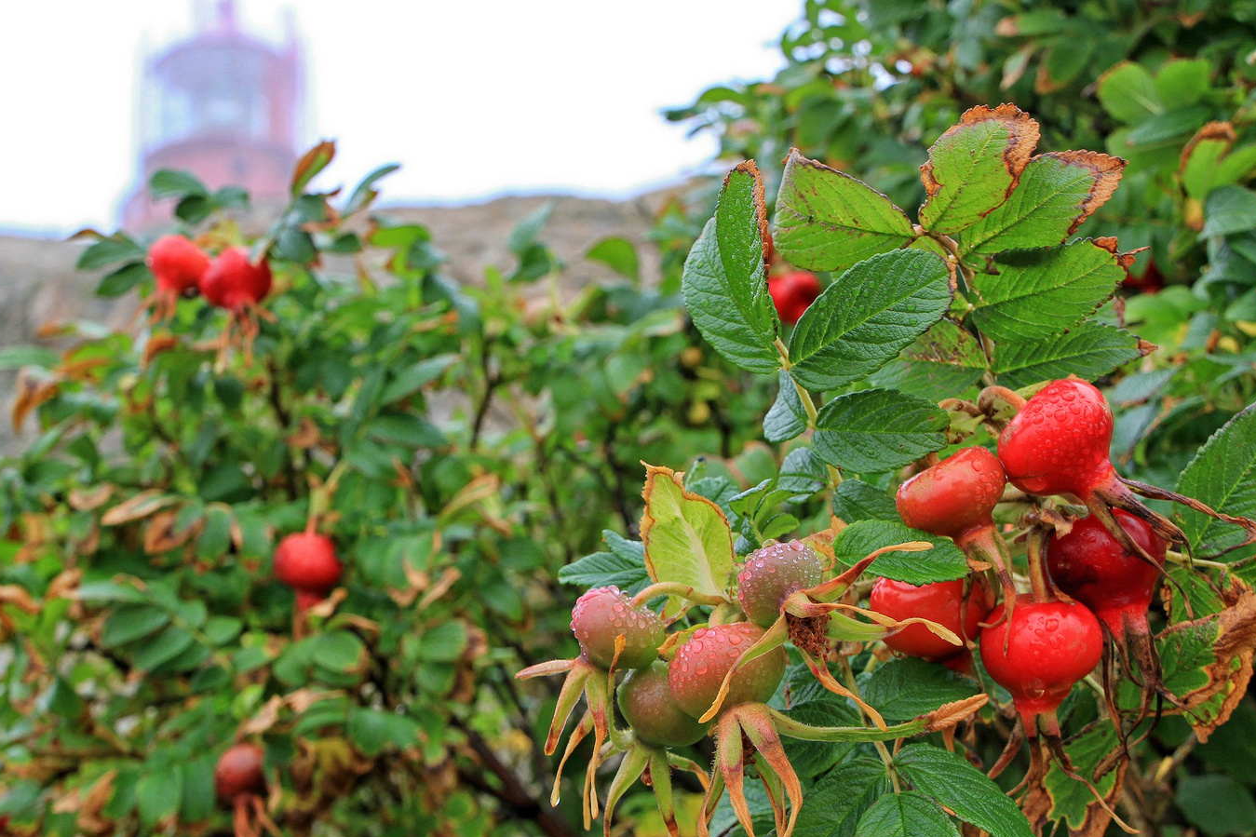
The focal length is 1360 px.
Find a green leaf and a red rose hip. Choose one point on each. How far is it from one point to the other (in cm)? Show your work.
Green leaf: pixel (734, 279), depth: about 28.3 cm
Red rose hip: pixel (1041, 655), depth: about 25.9 cm
Gap in the image plane: about 9.4 cm
Depth gap = 28.3 - 25.9 = 2.4 cm
Straight-line distance = sqrt(gap in the image plane^2 + depth gap^2) = sqrt(9.4^2 + 2.4^2) = 9.7 cm
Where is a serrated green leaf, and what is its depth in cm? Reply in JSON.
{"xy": [1250, 467], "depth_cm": 28.4}
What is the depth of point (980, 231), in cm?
28.8
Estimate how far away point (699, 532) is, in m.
0.269
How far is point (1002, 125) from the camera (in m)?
0.276
